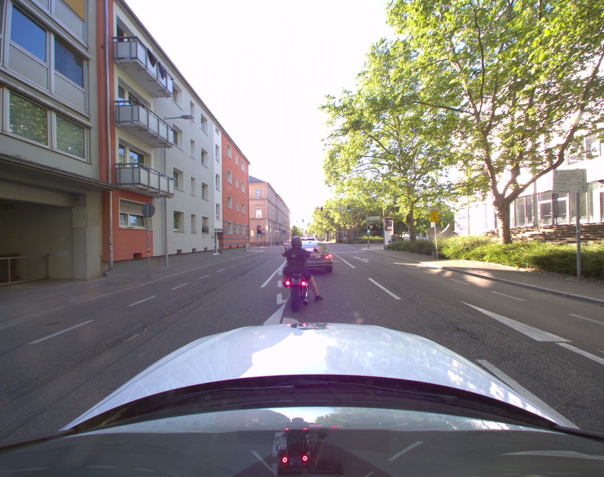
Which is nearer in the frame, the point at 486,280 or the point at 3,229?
the point at 486,280

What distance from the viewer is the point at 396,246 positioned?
76.1 ft

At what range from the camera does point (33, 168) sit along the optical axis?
251 inches

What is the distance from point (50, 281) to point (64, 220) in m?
2.37

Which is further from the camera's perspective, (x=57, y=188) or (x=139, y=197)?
(x=139, y=197)

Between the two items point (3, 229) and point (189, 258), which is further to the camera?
point (189, 258)

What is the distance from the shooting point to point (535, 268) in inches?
351

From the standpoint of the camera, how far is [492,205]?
37.4ft

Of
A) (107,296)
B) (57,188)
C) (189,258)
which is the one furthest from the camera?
(189,258)

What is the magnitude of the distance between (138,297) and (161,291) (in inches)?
27.1

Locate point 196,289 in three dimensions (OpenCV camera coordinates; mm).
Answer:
(-3631, 1698, 7452)

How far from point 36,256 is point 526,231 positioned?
28.9 m

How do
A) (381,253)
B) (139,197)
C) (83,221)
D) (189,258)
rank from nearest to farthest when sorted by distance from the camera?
(83,221), (139,197), (189,258), (381,253)

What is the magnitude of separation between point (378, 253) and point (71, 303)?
21.4 metres

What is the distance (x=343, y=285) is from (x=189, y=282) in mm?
5905

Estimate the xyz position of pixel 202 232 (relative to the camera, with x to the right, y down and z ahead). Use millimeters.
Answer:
(-8263, -354, 18005)

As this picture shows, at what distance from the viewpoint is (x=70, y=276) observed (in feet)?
29.7

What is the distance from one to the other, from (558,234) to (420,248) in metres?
8.18

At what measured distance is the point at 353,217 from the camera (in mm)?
60038

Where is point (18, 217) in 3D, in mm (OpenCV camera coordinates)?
(-11595, -797, 9108)

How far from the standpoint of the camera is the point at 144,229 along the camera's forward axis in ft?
38.4

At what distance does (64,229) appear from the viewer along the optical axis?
908 centimetres

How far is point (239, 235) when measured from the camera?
27.4 metres
